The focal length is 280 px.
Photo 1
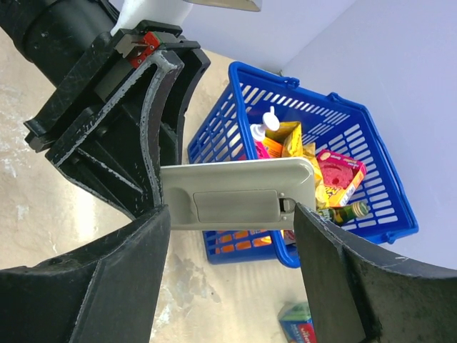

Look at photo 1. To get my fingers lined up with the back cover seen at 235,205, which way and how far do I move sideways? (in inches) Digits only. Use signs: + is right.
0.1

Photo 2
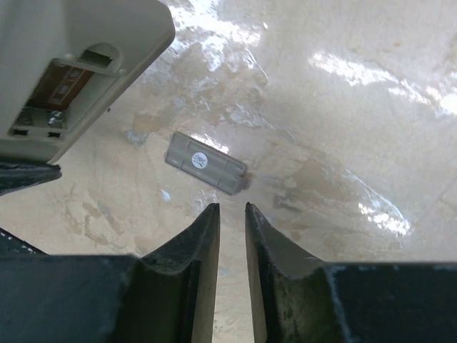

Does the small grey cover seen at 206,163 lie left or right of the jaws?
left

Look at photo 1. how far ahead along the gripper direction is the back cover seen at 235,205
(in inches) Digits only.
0.7

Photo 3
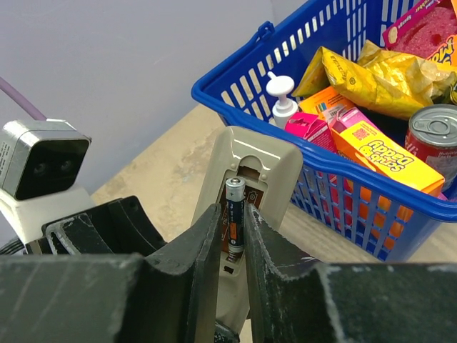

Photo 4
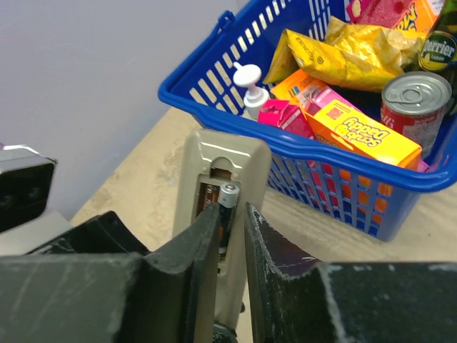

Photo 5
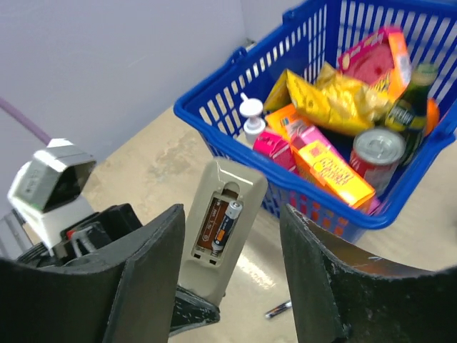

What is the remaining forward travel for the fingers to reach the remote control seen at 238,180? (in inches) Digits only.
1.8

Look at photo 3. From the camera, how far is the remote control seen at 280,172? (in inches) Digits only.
5.6

